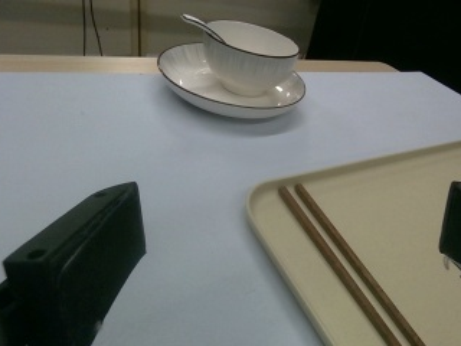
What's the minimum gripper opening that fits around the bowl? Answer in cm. 10.1 cm.
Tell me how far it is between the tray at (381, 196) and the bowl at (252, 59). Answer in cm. 19.2 cm.
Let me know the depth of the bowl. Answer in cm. 33.2 cm.
